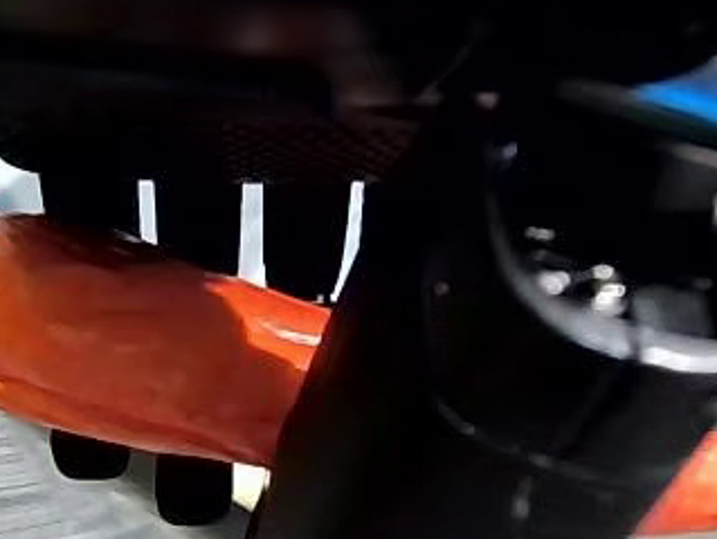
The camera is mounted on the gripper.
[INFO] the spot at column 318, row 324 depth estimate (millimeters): 115
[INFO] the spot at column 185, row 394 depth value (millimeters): 108
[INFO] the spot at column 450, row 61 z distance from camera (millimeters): 56
